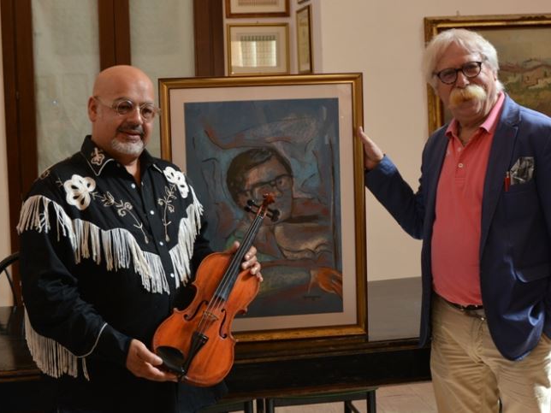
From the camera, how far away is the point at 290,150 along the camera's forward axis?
8.59 feet

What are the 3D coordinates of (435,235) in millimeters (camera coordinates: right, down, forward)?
(463, 84, 2462)

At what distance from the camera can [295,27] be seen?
17.3 feet

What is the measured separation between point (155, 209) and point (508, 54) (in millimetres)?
3204

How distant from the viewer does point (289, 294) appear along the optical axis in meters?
2.65

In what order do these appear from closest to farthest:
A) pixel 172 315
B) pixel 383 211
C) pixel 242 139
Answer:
pixel 172 315
pixel 242 139
pixel 383 211

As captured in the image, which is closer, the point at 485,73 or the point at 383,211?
the point at 485,73

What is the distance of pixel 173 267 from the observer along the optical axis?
223cm

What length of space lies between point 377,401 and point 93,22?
9.24ft

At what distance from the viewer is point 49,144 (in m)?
5.17

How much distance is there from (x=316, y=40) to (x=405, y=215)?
2.29 meters

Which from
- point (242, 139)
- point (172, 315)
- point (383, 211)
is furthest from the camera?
point (383, 211)

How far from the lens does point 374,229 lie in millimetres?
4836

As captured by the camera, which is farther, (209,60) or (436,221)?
(209,60)

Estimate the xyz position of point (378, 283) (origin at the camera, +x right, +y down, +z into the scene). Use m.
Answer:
(0.43, 0.32, 3.53)

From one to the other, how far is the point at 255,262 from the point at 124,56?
318cm

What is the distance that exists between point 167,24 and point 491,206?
11.1 ft

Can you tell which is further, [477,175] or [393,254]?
[393,254]

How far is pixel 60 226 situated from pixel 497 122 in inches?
47.9

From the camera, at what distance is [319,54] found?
4748 millimetres

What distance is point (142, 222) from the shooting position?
7.18 ft

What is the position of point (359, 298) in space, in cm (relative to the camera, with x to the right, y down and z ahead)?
(27, 29, 267)

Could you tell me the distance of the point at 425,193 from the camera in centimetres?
260
